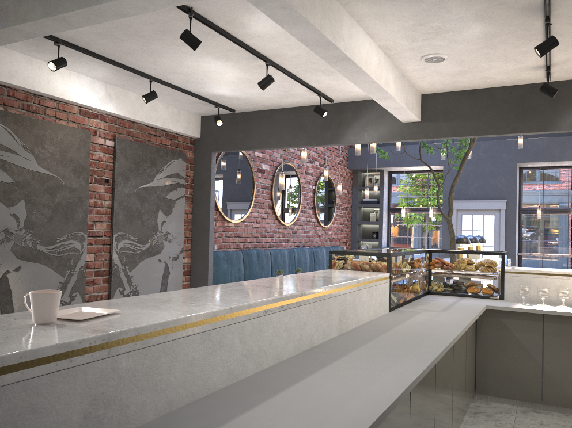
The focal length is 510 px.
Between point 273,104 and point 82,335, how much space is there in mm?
5179

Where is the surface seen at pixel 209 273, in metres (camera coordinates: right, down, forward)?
(-1.03, 0.80, 6.89)

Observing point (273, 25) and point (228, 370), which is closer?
point (228, 370)

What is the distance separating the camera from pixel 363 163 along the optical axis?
39.9 ft

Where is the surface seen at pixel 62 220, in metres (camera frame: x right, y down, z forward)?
(-2.23, 0.06, 5.12)

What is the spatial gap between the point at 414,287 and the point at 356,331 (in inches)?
66.3

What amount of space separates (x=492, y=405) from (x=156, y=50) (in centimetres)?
422

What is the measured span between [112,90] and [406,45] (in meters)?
3.22

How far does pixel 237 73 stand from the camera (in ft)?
16.6

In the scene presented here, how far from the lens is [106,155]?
18.7 ft

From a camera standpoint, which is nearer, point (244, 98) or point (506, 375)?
point (506, 375)

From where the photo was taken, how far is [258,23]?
3839 mm

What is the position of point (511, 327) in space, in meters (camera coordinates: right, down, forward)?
(1.94, 0.97, 4.37)

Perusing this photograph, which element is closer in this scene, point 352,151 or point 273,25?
point 273,25

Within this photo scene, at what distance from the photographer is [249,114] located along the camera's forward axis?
263 inches

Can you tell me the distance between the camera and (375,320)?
3.49 m

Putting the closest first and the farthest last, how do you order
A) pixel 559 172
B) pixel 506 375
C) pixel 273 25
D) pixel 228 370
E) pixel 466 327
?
pixel 228 370
pixel 466 327
pixel 273 25
pixel 506 375
pixel 559 172

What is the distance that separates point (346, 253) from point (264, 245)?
482cm

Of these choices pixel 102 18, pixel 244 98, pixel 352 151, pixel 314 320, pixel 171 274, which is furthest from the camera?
pixel 352 151

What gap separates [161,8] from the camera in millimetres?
2935

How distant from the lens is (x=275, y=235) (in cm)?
913

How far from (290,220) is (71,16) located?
22.3ft

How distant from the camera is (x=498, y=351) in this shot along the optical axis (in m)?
4.41
